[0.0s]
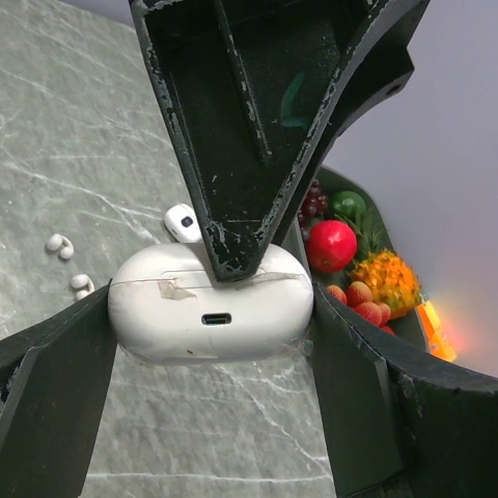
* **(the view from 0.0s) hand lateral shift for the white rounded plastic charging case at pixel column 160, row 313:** Left by 0.014 m.
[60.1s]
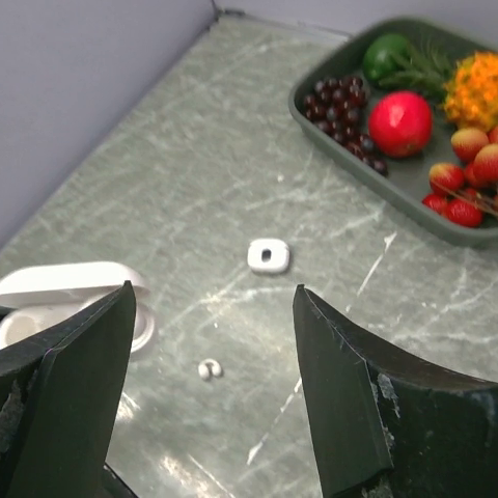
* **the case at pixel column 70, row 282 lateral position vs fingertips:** Left by 0.058 m.
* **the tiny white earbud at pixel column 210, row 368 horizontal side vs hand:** Left.
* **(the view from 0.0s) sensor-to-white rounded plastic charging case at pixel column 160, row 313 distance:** 0.123 m.
